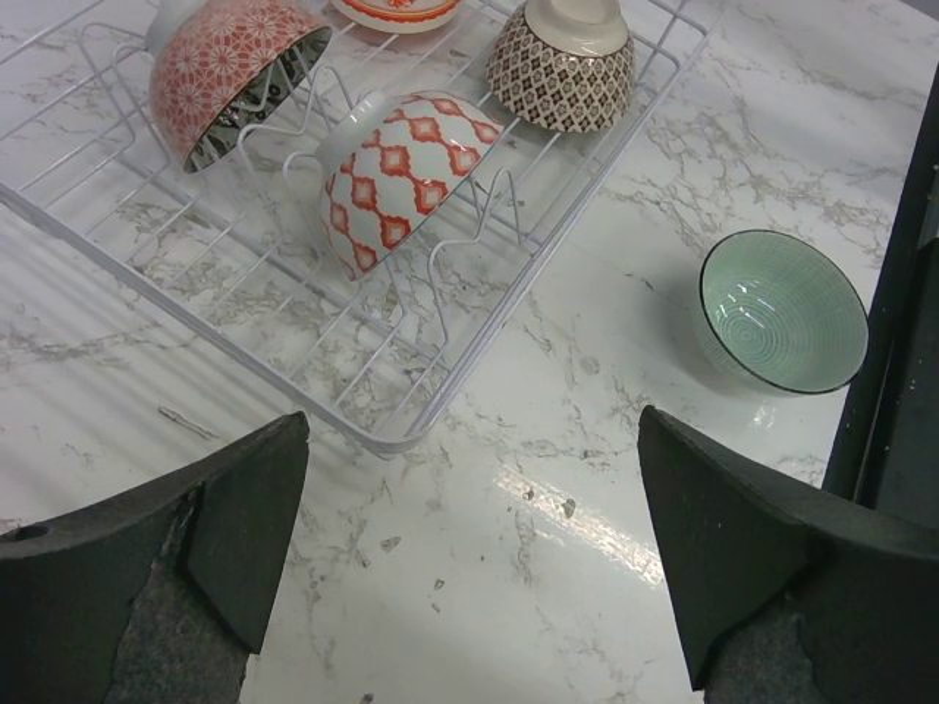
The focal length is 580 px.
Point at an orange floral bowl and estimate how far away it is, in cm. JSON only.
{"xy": [232, 62], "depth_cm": 27.5}
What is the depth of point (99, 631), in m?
0.068
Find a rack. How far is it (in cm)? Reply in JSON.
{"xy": [220, 242], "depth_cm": 36.6}
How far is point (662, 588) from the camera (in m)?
0.324
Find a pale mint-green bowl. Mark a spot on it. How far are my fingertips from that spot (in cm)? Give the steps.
Where the fingertips would meet: pixel (471, 426), depth ≈ 14.9 cm
Pale mint-green bowl: pixel (784, 321), depth ≈ 38.9 cm
Forward = object depth − fingertip depth = 38.9 − 14.9 = 24.0 cm
Right of the fingertips ≈ 21.0 cm
Down from the fingertips ≈ -4.1 cm
Total distance = √(forward² + right² + down²) = √(24.0² + 21.0² + (-4.1)²) = 32.2 cm
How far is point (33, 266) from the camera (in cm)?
33.9
